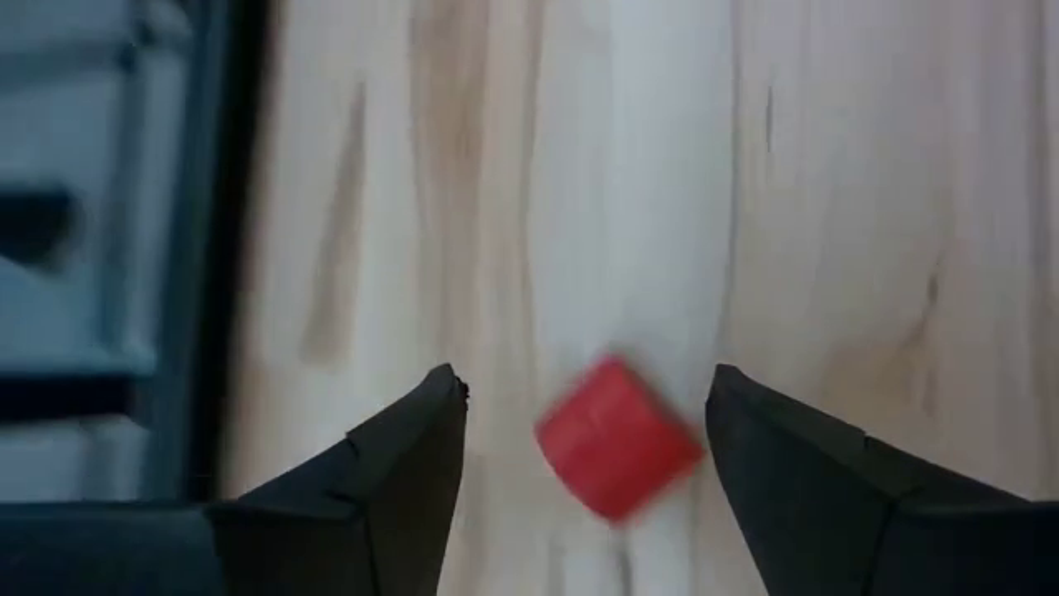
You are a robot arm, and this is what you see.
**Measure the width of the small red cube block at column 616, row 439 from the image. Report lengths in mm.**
That'd be about 31 mm.

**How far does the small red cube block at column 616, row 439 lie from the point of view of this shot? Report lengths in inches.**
It's 4.6 in away.

